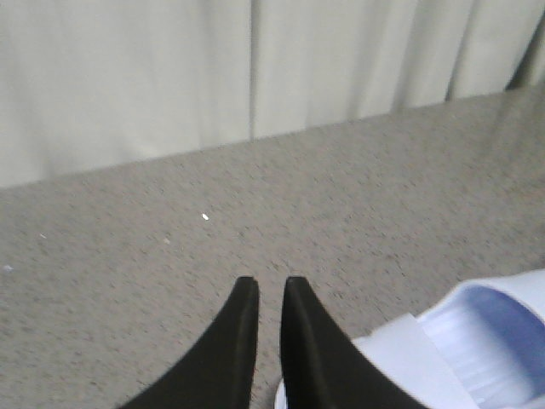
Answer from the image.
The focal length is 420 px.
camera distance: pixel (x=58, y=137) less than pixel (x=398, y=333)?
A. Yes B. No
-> B. No
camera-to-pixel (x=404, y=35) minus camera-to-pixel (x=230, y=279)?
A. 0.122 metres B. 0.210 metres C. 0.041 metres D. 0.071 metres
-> B. 0.210 metres
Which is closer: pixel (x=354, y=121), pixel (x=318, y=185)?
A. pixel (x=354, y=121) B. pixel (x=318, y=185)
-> B. pixel (x=318, y=185)
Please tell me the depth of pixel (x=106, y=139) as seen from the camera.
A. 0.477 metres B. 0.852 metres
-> A. 0.477 metres
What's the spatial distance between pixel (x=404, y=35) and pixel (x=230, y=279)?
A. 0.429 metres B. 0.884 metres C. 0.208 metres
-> A. 0.429 metres
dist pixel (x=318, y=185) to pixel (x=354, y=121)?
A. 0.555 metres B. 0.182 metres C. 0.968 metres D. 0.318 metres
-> B. 0.182 metres
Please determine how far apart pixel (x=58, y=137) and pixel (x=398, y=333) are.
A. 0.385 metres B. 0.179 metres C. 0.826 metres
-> A. 0.385 metres
